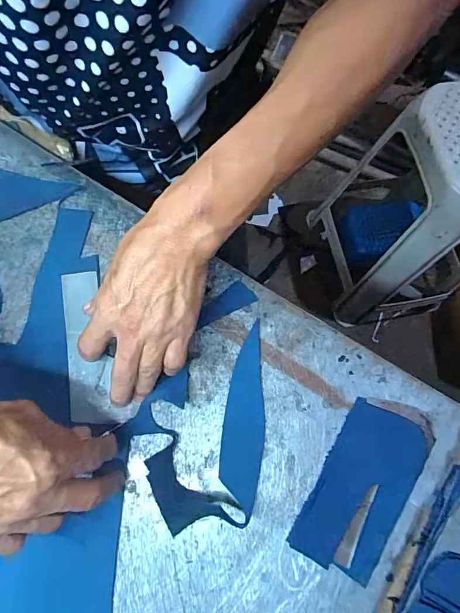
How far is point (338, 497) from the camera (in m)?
0.34
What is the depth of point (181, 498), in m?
0.32
